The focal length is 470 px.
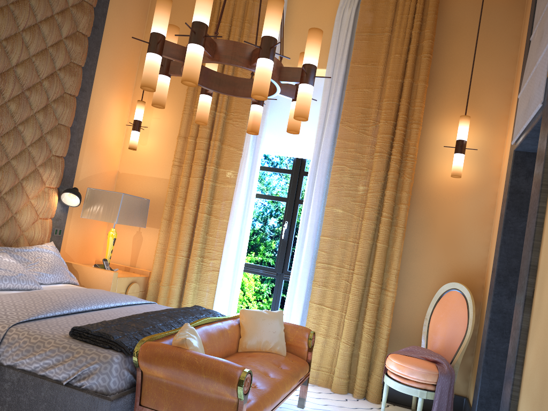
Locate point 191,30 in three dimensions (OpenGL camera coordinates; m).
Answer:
(-0.41, 0.93, -2.39)

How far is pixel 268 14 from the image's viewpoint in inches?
96.9

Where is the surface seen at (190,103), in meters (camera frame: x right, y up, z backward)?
(-0.87, 1.17, -4.95)

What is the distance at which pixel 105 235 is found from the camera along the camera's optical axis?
17.4ft

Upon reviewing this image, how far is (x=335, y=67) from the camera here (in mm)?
4596

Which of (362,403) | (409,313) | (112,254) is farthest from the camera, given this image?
(112,254)

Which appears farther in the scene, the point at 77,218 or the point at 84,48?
the point at 77,218

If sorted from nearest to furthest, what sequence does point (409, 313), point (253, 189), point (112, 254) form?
point (409, 313) → point (253, 189) → point (112, 254)

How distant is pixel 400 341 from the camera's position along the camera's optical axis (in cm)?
426

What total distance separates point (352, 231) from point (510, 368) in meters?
2.11

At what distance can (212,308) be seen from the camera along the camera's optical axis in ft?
15.4

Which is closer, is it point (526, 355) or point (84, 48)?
point (526, 355)

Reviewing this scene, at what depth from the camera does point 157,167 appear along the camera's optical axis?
5.19 meters

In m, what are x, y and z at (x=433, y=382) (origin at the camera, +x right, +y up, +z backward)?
(1.18, -1.23, -3.51)

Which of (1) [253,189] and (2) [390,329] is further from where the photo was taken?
(1) [253,189]

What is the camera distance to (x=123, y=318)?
2.90 meters

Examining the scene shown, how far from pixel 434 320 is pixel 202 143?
9.02 ft

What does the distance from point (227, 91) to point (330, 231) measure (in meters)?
1.77

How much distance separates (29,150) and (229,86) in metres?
2.02

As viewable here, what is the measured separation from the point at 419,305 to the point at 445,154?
4.53 feet

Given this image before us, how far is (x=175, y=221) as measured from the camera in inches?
189

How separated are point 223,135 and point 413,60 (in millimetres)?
1952

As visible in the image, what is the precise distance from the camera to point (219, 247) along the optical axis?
472 centimetres
